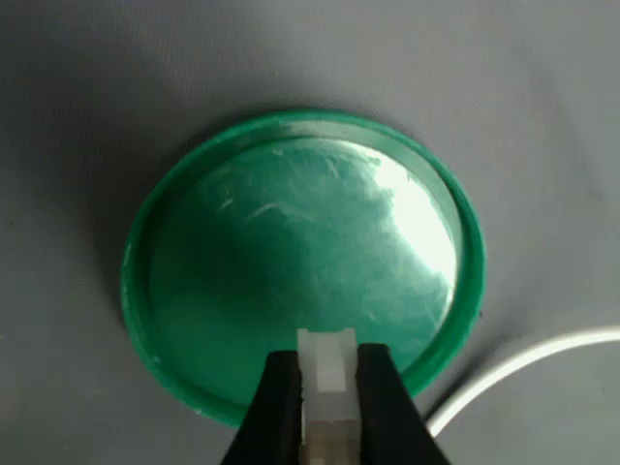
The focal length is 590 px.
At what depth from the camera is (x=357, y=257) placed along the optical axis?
143 mm

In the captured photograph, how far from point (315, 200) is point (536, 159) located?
52mm

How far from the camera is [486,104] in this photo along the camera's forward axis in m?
0.132

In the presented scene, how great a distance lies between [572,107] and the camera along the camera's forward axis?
0.133 meters

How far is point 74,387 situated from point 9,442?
0.028 m

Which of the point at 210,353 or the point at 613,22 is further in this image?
the point at 210,353

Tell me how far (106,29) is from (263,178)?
0.045 metres

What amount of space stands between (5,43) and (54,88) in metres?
0.013

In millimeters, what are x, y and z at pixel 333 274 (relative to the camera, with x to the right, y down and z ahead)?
(6, 10, 144)

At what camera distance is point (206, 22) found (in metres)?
0.123

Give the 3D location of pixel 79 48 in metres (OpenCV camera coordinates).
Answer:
(-0.048, -0.038, 0.124)

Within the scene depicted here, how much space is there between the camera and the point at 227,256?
0.141 m

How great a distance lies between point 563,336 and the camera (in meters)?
0.157

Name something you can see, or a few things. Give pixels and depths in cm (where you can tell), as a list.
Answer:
- green lid (291, 261): 14.2 cm
- white terminal (326, 376)

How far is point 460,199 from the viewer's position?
0.452 ft

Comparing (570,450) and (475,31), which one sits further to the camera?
(570,450)

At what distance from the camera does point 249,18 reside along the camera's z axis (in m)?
0.123

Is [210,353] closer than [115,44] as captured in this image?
No
